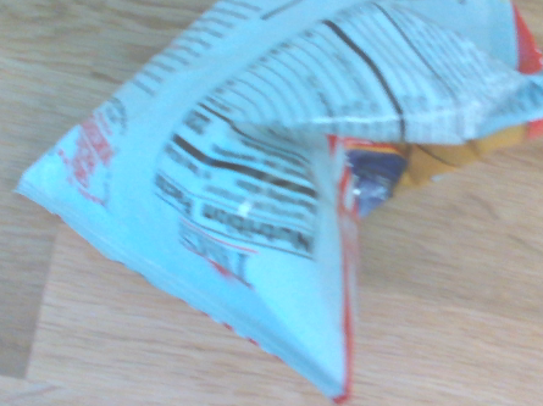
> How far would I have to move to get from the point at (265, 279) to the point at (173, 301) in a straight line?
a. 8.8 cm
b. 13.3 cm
a
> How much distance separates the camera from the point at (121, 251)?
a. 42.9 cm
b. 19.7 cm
b
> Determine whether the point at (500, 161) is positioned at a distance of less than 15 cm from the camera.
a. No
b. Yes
a
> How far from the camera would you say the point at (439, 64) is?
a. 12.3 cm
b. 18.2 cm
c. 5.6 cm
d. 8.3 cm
b
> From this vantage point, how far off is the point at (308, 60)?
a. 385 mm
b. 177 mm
b
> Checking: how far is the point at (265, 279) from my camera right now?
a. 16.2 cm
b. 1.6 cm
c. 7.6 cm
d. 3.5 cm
a
